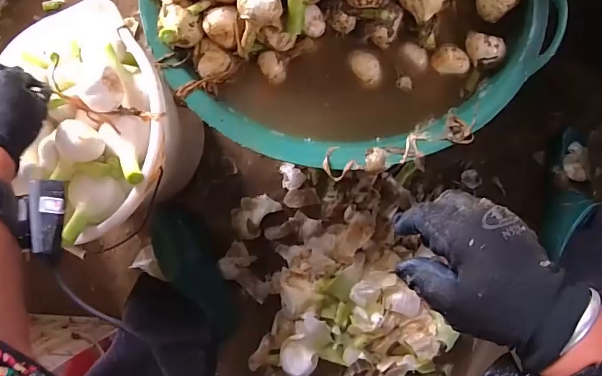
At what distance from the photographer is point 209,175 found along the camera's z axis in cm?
69.8

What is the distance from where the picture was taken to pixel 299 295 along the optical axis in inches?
25.78

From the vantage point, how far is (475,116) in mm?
482

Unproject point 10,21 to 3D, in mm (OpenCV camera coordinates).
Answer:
(-588, -352, 722)

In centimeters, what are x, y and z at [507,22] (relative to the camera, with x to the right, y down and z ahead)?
(29.3, -21.5, 52.5)

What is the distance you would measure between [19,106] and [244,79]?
0.285 m

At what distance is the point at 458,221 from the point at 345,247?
363 mm

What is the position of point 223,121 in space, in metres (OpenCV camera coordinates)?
(-0.092, -0.080, 0.518)

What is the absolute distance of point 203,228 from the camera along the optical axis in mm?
686

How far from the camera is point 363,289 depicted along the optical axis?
60.9 cm

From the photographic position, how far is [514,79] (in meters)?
0.487

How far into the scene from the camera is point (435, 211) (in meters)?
0.280

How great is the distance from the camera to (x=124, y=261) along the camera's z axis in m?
0.720

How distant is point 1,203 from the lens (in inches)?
11.14
